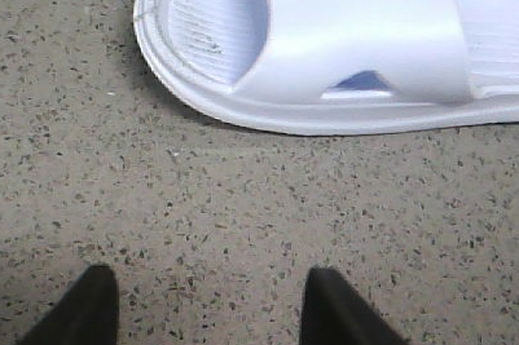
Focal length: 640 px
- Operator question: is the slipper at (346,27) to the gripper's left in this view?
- no
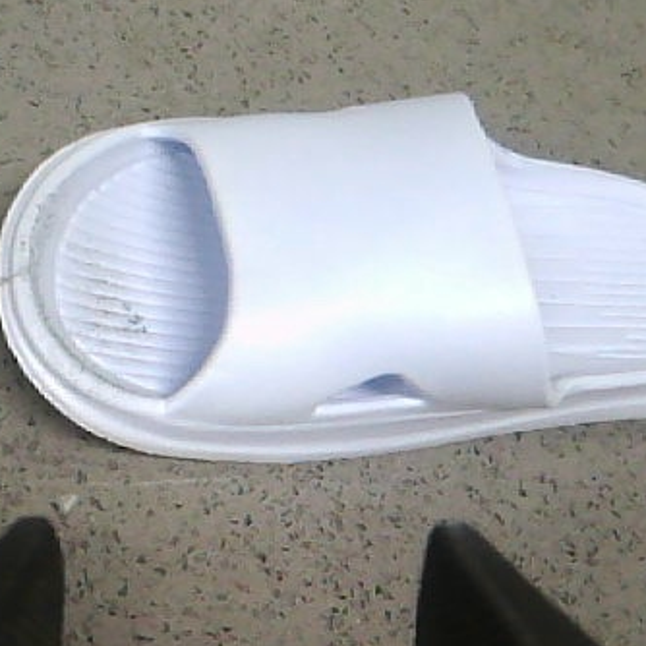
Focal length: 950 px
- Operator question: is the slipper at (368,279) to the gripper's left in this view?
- no
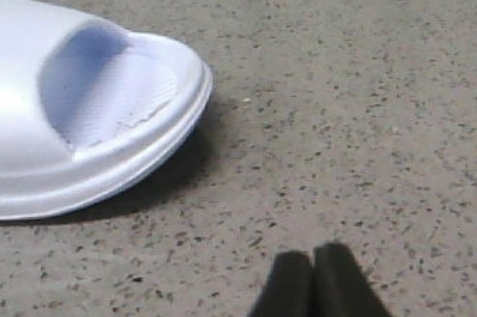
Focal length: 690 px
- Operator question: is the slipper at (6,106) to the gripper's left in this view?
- yes
